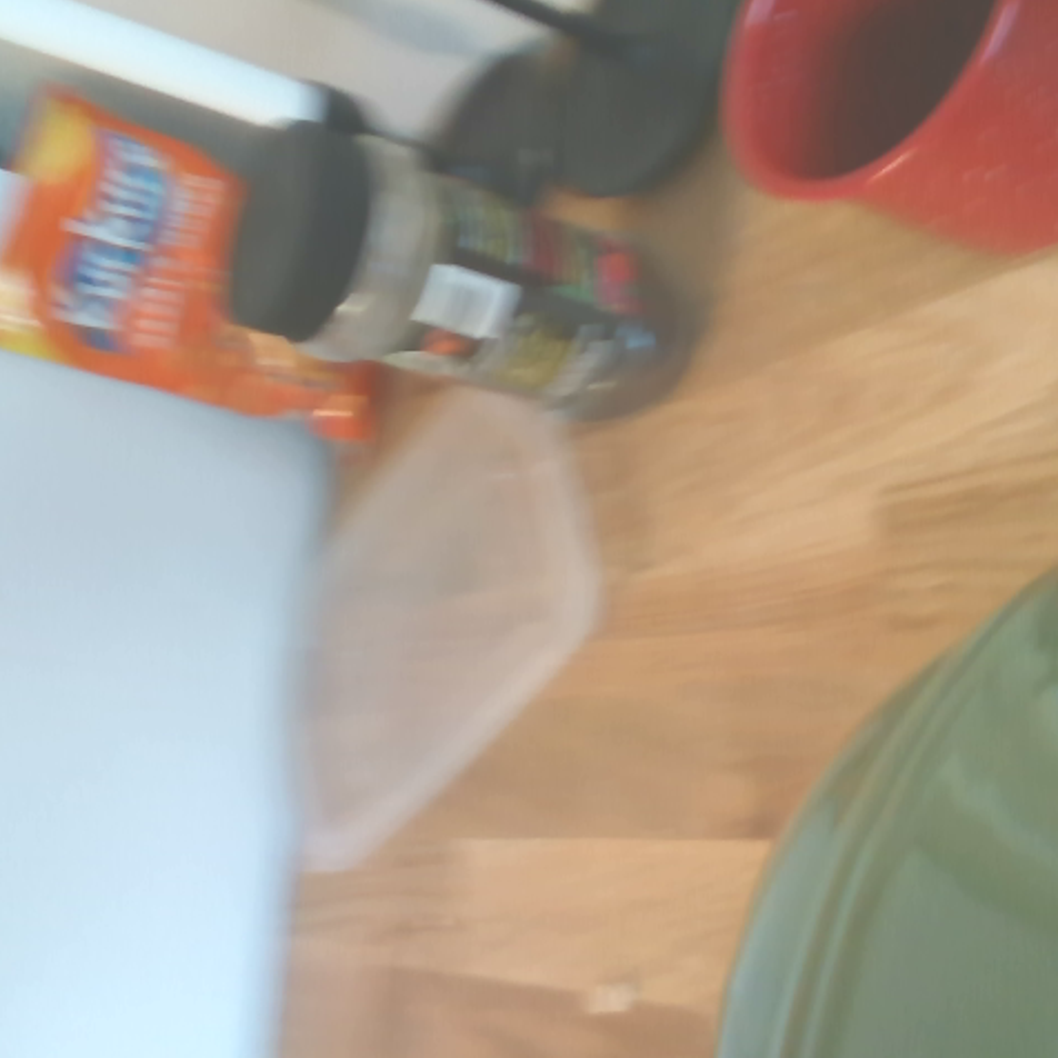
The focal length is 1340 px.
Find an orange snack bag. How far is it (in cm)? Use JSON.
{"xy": [105, 278], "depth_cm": 63.5}
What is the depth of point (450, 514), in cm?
57.5
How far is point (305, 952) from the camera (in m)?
0.60
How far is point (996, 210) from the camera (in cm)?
33.6
